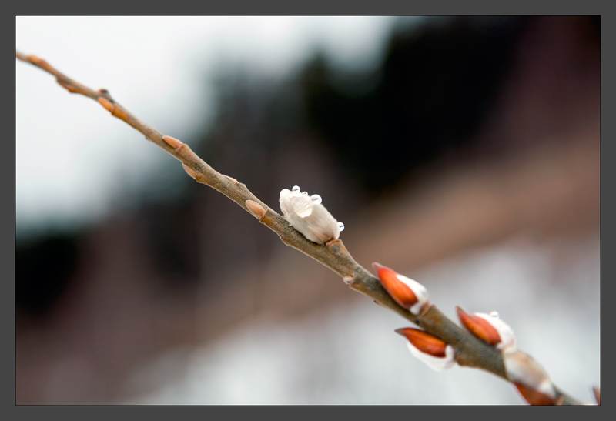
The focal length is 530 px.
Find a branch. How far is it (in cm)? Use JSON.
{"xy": [296, 240], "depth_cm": 10.0}
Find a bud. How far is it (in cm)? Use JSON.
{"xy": [309, 215], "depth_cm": 9.7}
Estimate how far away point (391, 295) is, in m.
0.099
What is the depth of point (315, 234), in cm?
9.8
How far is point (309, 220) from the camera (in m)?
0.098
